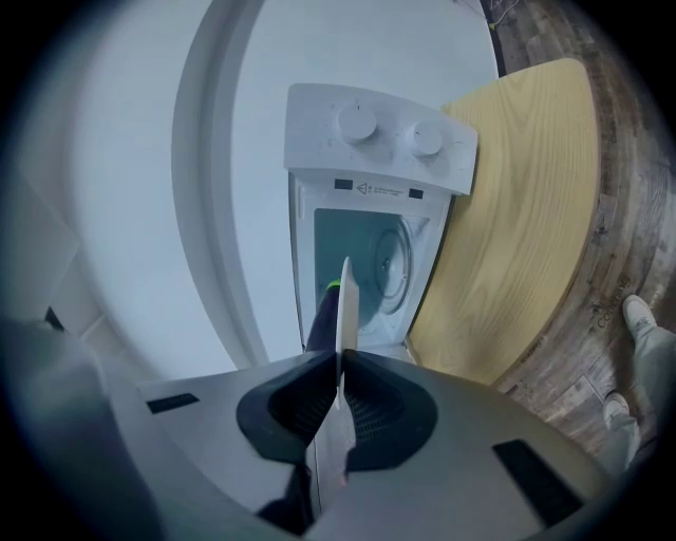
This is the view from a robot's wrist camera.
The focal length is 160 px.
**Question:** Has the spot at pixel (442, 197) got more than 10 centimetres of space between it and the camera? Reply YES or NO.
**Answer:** YES

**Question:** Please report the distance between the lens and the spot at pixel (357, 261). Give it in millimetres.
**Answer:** 517 millimetres

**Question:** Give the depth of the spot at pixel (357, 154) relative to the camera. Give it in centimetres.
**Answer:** 14.5 centimetres

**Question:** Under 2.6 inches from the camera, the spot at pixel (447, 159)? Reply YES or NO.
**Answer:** NO

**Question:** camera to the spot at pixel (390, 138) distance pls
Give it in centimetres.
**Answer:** 13.8 centimetres

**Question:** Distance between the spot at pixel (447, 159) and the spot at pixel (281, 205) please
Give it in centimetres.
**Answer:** 57.0 centimetres

